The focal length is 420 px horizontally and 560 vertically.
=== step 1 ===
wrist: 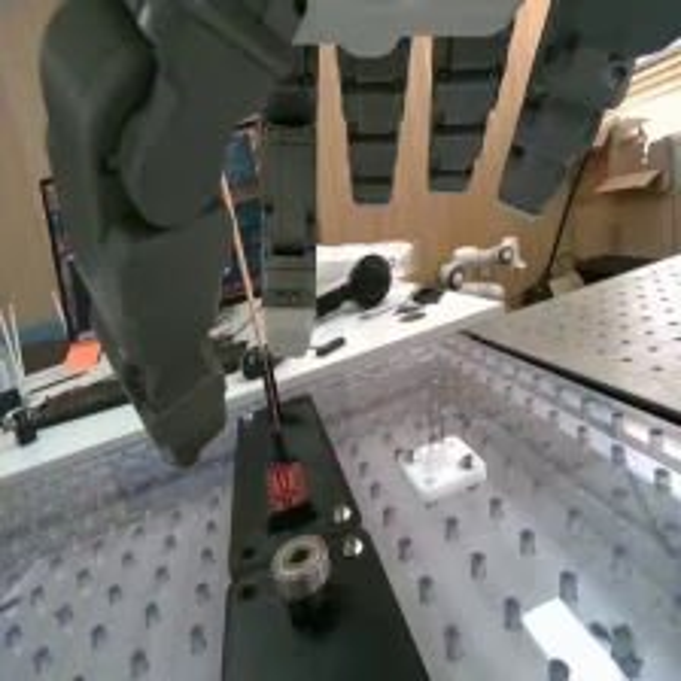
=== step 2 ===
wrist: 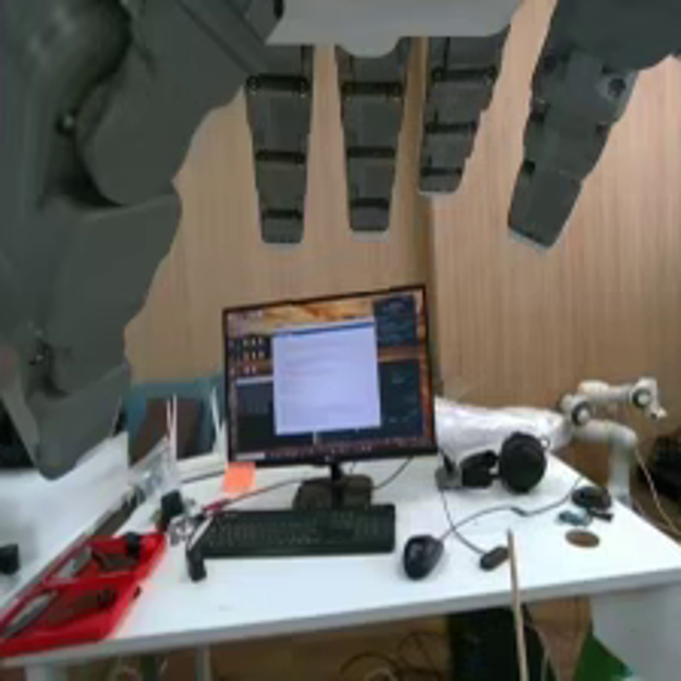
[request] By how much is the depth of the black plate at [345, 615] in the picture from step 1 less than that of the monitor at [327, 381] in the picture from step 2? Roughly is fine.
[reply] 89 cm
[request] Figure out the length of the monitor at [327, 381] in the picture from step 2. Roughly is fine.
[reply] about 53 cm
